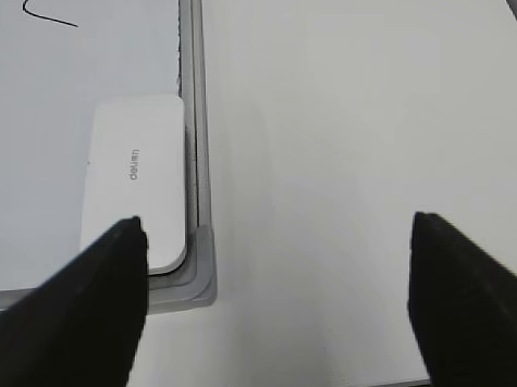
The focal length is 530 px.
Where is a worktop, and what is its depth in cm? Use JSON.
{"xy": [366, 95], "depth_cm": 43.2}
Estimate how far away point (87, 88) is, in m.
0.416
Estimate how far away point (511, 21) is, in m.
0.488
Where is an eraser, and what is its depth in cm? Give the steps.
Pixel: (137, 179)
Edge pixels: (85, 183), (184, 183)
Size in the image = 184 - 85 = 99 px
True size: about 6.0 cm
Depth = focal length * true size / size in the image = 530 * 6.0 / 99 = 32.1 cm
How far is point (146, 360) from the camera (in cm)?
31.0
